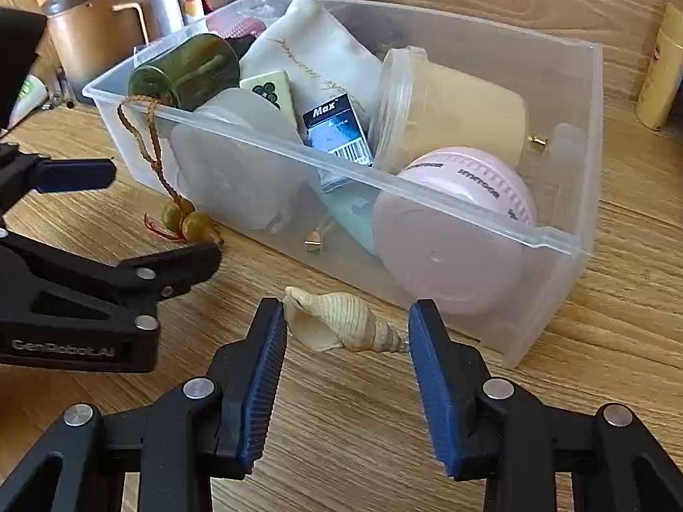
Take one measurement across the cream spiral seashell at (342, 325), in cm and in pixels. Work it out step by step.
Actual size ≈ 1.7 cm
Edges: (340, 348), (347, 293)
Size in the image = √((347 - 340)² + (348 - 293)²) = 55 px
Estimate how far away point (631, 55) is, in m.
0.267
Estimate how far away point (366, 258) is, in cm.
15.8
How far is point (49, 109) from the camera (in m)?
0.348
